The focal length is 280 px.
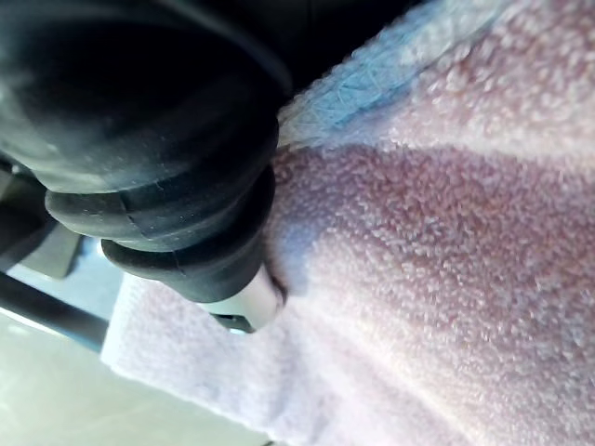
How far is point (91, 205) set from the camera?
0.06m

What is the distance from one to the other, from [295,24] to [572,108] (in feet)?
0.24

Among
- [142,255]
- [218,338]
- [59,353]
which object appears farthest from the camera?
[59,353]

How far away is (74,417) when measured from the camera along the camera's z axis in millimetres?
293

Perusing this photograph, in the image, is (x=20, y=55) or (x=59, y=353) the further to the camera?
(x=59, y=353)

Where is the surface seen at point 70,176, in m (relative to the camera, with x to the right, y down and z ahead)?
(-0.046, -0.012, 0.058)

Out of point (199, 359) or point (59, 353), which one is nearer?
point (199, 359)

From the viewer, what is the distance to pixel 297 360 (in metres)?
0.13

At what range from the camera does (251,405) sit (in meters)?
0.15

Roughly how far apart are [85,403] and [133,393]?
55mm

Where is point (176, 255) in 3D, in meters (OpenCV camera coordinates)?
(-0.027, 0.005, 0.067)

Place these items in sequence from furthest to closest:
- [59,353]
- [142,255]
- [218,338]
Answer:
[59,353] > [218,338] > [142,255]

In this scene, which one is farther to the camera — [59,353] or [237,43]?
[59,353]

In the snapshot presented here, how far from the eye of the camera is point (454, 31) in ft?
0.21

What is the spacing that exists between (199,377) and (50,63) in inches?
5.46

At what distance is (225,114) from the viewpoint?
0.191 feet

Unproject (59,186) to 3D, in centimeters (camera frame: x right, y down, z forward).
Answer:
(-5.1, -1.1, 6.2)

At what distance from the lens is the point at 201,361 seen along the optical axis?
0.449ft

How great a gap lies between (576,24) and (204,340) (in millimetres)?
164

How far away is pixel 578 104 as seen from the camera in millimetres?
70

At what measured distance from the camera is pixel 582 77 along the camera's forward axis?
69 mm

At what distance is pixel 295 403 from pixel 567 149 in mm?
151

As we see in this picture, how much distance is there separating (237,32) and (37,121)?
0.127 feet
